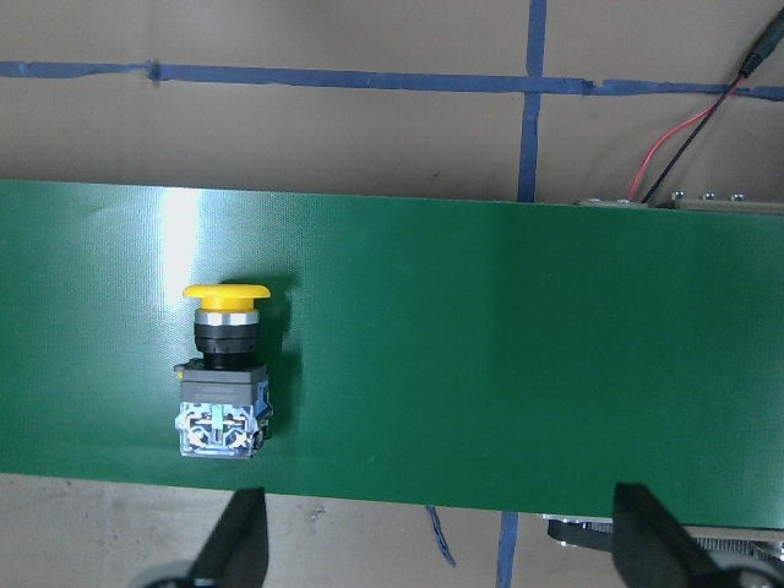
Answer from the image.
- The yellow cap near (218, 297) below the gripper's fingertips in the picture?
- No.
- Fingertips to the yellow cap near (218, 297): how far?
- ~15.3 cm.
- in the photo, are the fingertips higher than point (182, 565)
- Yes.
